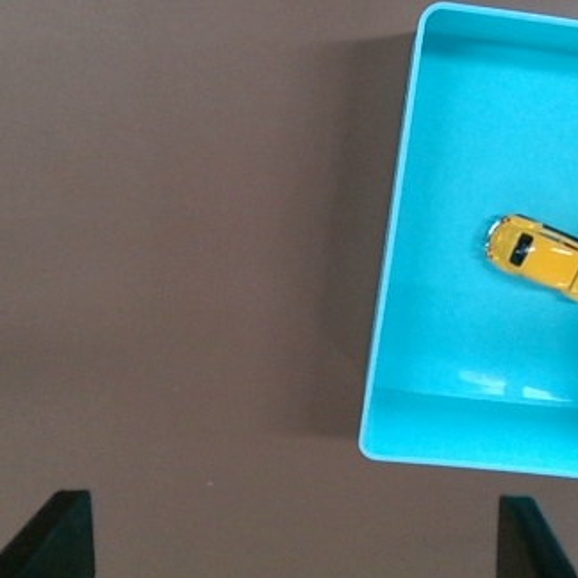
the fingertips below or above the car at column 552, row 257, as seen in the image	Below
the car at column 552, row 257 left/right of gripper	Right
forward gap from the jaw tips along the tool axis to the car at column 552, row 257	14.8 inches
